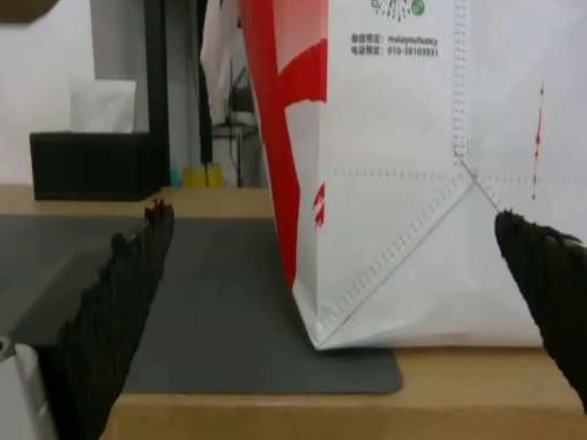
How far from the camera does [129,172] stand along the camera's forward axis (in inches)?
28.22

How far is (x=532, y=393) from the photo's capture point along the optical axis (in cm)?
24.5

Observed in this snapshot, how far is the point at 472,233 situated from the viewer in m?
0.258

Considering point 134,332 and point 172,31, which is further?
point 172,31

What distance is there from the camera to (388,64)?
24.9cm

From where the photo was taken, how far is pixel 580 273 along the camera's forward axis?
86 mm

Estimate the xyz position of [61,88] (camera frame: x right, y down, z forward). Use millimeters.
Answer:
(-512, -218, 845)

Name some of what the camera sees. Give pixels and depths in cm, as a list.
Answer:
- bag (442, 132): 25.1 cm

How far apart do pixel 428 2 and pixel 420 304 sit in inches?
6.00

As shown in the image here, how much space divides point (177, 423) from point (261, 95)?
0.189m

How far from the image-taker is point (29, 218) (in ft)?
1.937

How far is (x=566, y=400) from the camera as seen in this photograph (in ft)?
0.780

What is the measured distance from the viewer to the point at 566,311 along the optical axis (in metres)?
0.090

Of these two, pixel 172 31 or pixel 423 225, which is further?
pixel 172 31

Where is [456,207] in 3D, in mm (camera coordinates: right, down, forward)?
(111, -6, 256)

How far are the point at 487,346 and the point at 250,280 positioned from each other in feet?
0.743

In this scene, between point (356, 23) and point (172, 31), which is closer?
point (356, 23)

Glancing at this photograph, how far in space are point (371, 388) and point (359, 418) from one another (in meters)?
0.018
